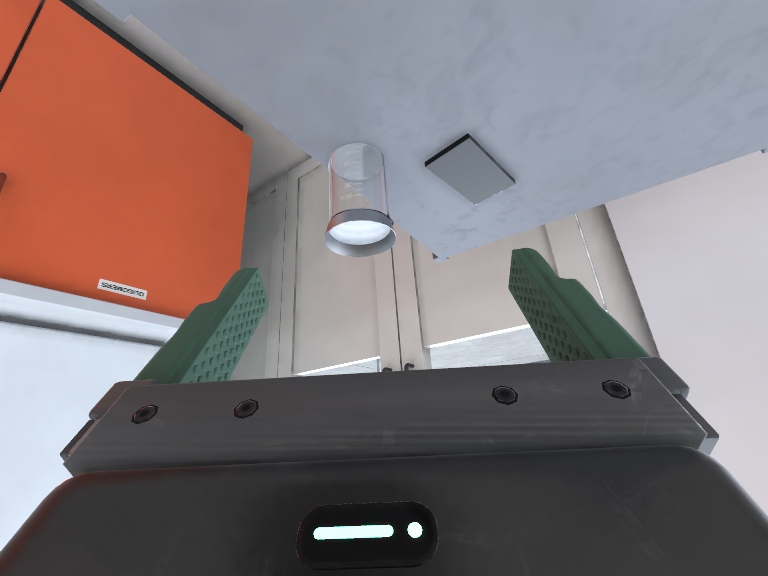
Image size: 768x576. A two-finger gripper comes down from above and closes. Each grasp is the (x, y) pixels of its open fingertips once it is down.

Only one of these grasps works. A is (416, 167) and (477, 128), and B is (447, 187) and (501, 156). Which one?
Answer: B

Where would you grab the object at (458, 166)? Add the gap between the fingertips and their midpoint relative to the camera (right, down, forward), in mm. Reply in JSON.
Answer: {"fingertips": [[444, 187], [502, 153]], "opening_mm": 86, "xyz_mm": [114, -152, 472]}

